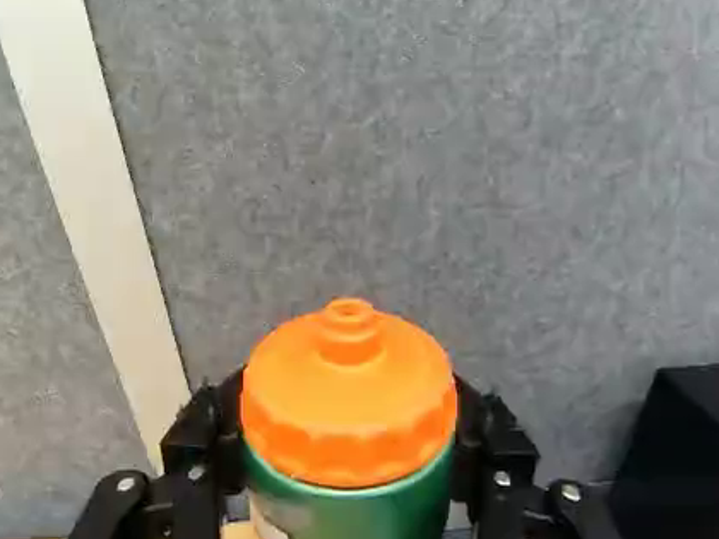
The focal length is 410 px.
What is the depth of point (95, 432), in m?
0.29
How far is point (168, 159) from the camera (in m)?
0.21
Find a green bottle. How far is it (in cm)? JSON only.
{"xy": [350, 401], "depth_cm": 10.8}
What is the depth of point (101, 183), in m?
0.21
